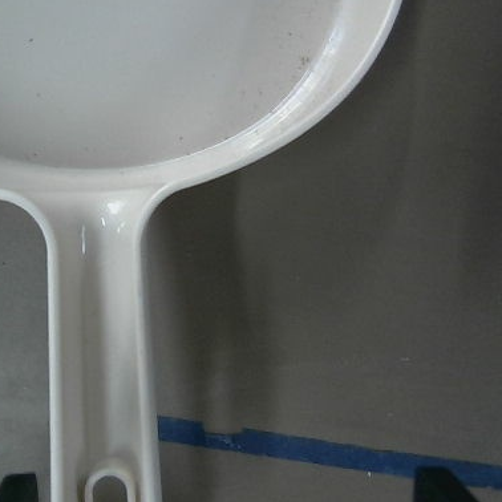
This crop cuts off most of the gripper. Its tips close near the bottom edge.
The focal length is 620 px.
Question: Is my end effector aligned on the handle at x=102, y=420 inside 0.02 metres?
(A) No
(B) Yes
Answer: (A) No

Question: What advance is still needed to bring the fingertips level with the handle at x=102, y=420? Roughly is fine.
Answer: 0.02 metres

